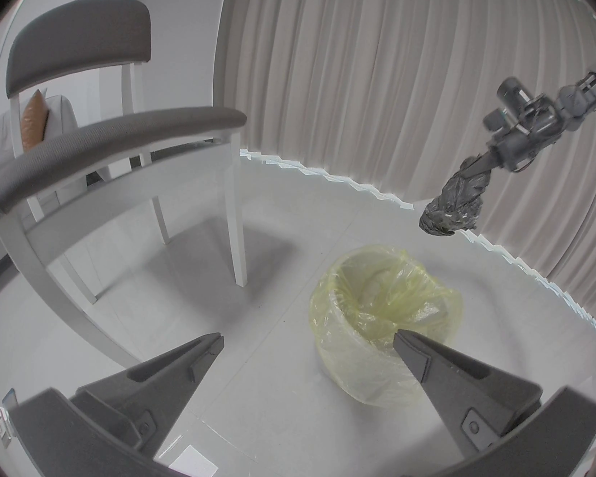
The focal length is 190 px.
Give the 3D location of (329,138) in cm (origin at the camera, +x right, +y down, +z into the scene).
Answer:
(24.0, -76.6, 132.8)

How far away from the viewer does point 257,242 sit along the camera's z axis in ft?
2.306

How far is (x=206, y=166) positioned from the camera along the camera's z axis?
26.8 cm

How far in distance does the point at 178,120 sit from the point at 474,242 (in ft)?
5.325

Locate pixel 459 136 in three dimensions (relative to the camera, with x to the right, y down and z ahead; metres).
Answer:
(0.995, -0.643, 0.836)

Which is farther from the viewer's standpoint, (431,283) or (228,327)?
(228,327)

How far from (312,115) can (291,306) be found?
136.8 centimetres

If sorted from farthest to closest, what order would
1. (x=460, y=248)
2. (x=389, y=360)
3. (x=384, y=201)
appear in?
(x=384, y=201), (x=460, y=248), (x=389, y=360)

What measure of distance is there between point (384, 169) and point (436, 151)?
15.12 inches

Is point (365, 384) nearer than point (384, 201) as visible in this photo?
Yes

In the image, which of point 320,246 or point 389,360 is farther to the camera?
point 320,246

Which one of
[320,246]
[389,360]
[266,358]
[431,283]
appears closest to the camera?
[389,360]

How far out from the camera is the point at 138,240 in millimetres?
615

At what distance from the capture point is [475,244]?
996 mm

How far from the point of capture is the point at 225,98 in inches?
60.62

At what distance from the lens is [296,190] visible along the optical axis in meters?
1.145

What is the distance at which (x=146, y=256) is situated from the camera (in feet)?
1.833

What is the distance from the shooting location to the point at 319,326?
251 millimetres

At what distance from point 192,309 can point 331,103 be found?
59.20 inches

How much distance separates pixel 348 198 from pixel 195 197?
91.4 centimetres

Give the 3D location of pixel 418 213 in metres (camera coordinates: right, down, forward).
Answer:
(0.860, -0.182, 1.190)

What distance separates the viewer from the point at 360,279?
0.350 metres

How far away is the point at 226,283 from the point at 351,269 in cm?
38.0
